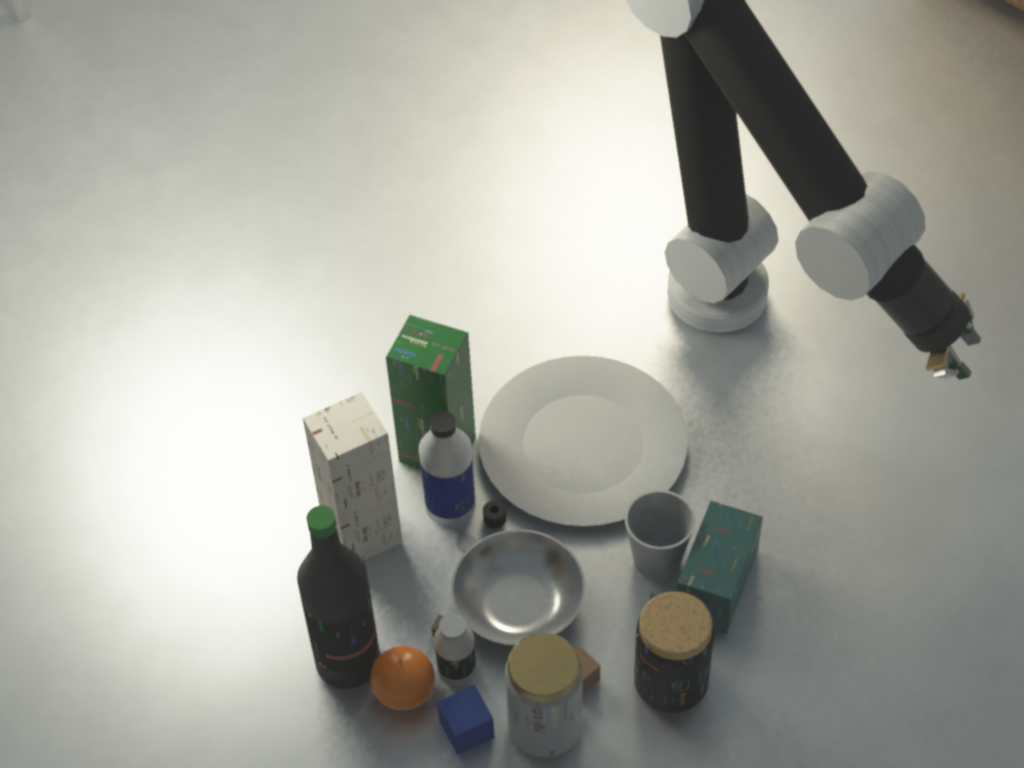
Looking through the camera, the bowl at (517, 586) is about 7 ft away.
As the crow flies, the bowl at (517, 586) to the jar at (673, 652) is 1 ft.
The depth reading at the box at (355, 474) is 7 ft.
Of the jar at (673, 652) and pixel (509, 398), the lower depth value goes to the jar at (673, 652).
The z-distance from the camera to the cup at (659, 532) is 8 ft.
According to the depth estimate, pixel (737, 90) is 7 ft from the camera.
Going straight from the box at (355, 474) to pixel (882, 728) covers 2 ft.
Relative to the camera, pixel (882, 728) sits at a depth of 7 ft.
